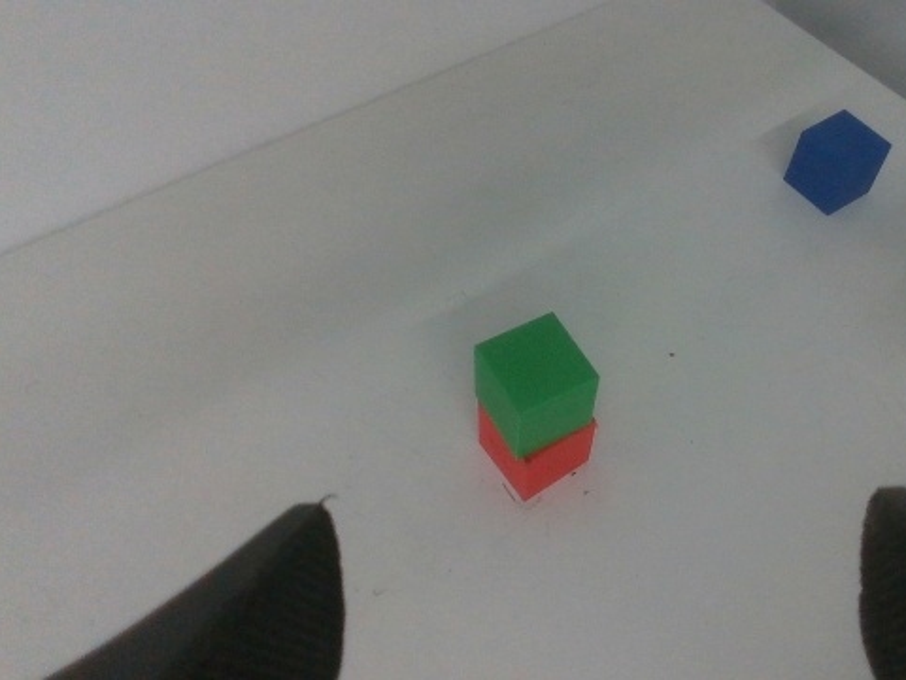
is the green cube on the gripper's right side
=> nope
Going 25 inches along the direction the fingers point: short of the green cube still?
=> nope
